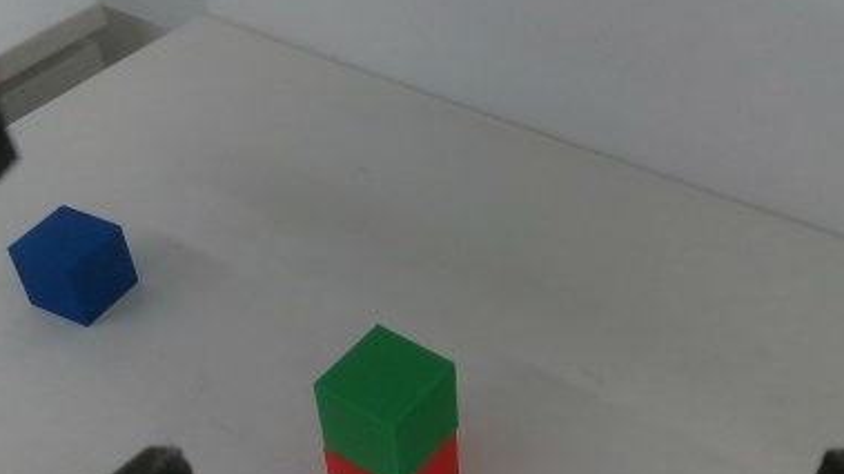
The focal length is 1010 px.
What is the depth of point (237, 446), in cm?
58.1
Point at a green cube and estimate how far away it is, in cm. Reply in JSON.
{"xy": [386, 392], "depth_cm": 47.8}
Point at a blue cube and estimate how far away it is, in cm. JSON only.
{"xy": [67, 254], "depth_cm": 63.5}
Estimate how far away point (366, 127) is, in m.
0.806
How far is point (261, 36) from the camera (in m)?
0.929
